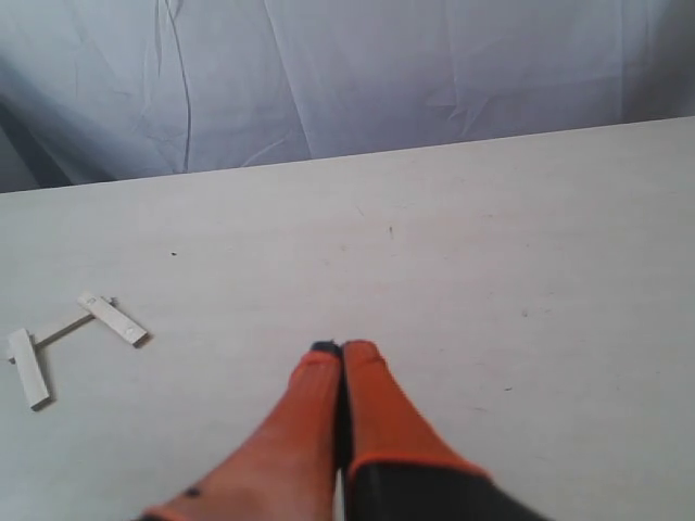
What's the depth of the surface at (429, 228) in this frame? Approximately 0.597m.
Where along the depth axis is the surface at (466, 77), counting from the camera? Approximately 0.764m.
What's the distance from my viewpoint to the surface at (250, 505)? Approximately 0.060m.
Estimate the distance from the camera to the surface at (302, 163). Approximately 0.775m.
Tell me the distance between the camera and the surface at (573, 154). Approximately 0.657m.
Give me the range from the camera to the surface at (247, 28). Approximately 0.761m.
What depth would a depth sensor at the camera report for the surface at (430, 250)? Approximately 0.567m.
